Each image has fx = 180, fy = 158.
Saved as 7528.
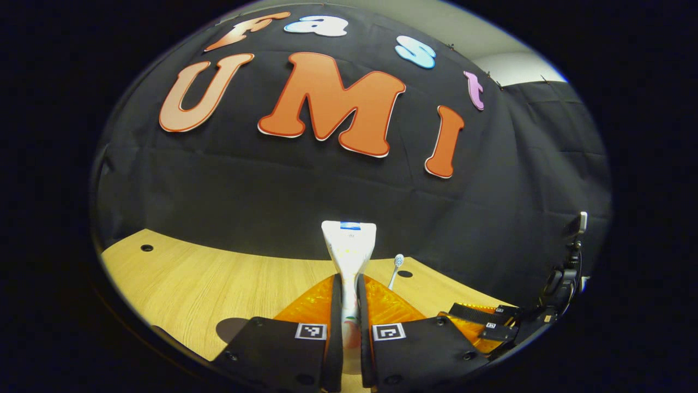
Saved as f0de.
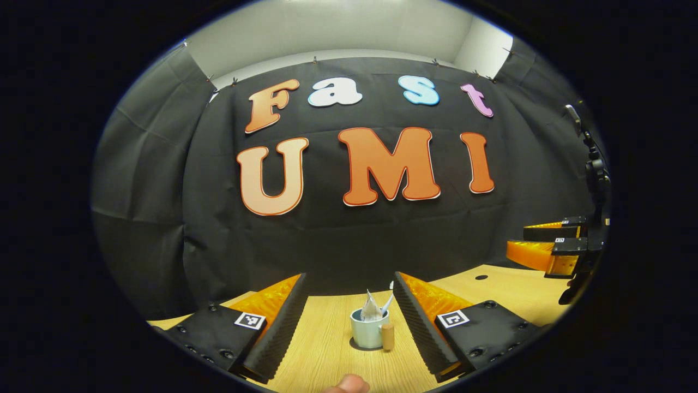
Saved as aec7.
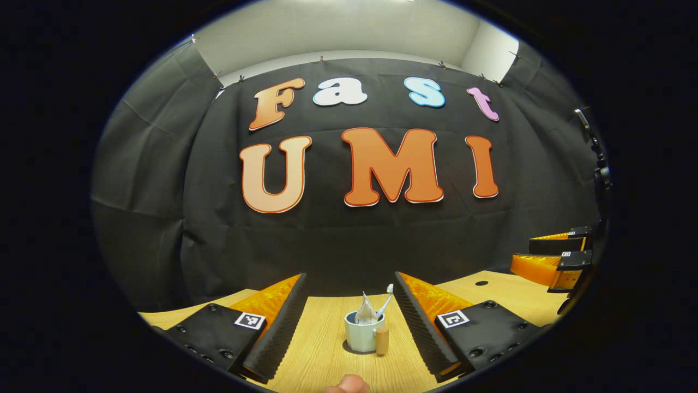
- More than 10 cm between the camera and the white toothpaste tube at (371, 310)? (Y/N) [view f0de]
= Y
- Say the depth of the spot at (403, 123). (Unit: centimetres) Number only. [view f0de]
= 63.5
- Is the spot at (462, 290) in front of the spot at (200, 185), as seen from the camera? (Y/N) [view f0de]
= Y
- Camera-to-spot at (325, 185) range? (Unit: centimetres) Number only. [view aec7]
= 59.9
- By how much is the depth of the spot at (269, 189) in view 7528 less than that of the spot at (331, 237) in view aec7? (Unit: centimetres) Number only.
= 16.5
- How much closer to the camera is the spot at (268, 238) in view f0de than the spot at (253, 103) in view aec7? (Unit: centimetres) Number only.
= 9.1
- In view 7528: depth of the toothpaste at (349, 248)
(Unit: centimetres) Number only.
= 13.6
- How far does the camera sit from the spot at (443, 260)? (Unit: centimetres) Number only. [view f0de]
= 58.9
